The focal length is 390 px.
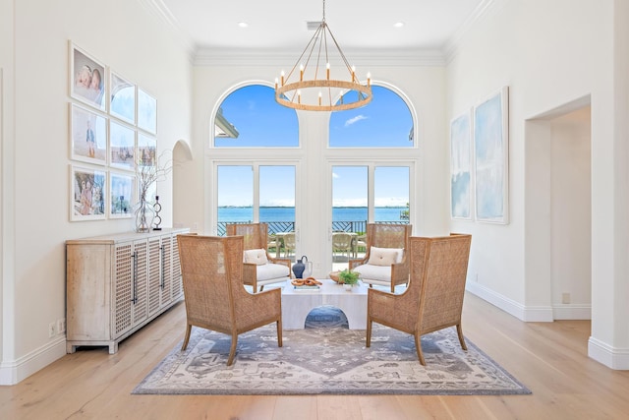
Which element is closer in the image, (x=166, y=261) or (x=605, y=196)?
(x=605, y=196)

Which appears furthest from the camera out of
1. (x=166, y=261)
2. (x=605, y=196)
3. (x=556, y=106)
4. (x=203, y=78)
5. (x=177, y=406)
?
(x=203, y=78)

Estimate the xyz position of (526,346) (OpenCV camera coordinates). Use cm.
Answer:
(197, 127, 365)

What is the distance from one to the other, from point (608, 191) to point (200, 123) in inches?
235

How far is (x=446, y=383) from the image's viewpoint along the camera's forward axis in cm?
289

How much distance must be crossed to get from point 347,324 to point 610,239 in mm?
2561

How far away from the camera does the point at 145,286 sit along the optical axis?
4141 mm

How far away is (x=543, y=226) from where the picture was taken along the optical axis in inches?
176

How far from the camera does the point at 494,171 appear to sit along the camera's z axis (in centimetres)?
509

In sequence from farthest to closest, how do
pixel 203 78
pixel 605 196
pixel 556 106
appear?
pixel 203 78, pixel 556 106, pixel 605 196

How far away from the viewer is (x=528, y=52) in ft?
14.6

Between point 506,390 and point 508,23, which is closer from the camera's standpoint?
point 506,390

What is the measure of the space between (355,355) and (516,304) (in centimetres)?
236

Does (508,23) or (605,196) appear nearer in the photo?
(605,196)

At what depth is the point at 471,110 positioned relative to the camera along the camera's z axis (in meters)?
5.85

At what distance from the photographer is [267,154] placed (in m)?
7.04

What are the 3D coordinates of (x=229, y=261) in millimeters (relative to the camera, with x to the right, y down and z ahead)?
(-699, 420, 3229)

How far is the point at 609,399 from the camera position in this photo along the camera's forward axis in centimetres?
263

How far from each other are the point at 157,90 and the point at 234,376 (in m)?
4.08

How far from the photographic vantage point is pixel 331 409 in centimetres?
253

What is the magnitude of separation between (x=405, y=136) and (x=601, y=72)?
13.0ft

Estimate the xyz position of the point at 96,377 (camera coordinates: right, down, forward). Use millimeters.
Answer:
(-1660, 1274, 2996)

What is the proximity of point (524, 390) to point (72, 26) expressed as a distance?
4.72 m
